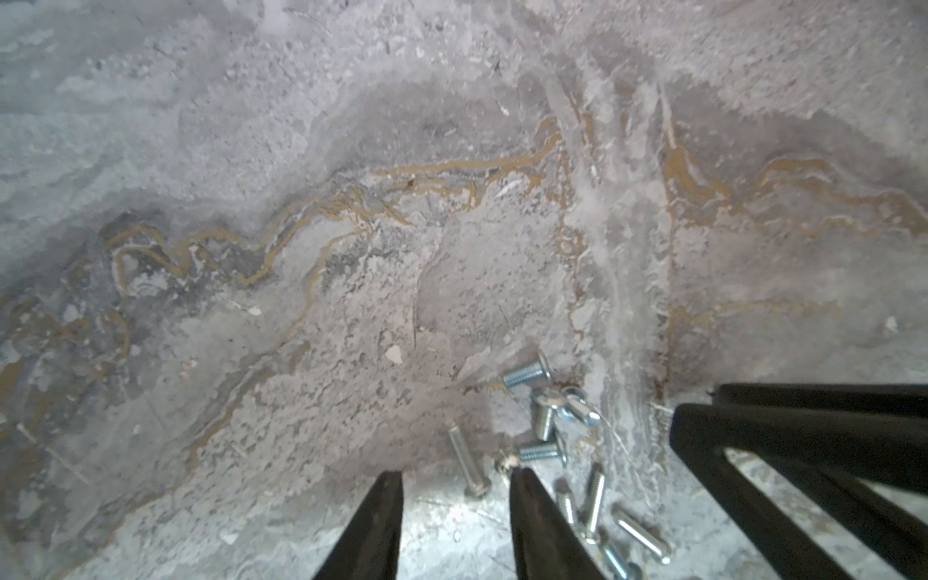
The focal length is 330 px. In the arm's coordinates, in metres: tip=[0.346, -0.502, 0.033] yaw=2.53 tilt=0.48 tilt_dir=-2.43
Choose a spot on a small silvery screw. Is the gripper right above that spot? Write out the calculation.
Small silvery screw: pixel (546, 450)
Where the gripper would land: (451, 457)
Error right in the picture ≈ 0.032 m
Error up in the picture ≈ 0.001 m
Picture right, in the arm's axes = (cos(yaw), sin(yaw)) = (cos(2.53), sin(2.53)) = (-0.819, 0.574)
Picture up, in the arm's axes = (-sin(yaw), cos(yaw)) = (-0.574, -0.819)
Move = error right × picture right + error up × picture up = 0.032 × (-0.819, 0.574) + 0.001 × (-0.574, -0.819) = (-0.027, 0.018) m
Target = tip + move = (0.346, -0.502) + (-0.027, 0.018) = (0.319, -0.484) m
Distance to move = √((-0.027)² + 0.018²) = 0.032 m
Lined up (within 0.02 m)? 0.032 ≥ 0.02, so no
